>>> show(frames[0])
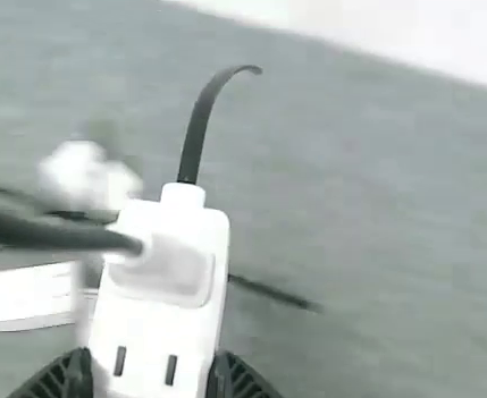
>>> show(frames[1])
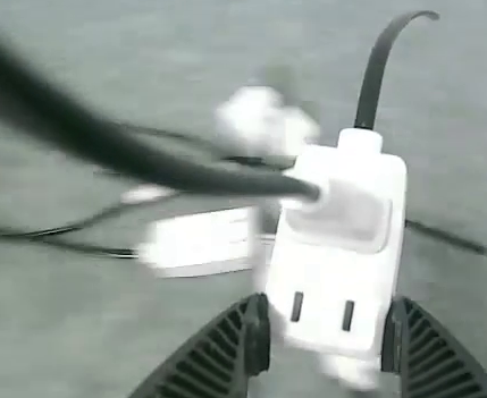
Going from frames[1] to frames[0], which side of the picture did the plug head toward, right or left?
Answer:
left
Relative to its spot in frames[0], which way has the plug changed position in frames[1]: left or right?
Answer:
right
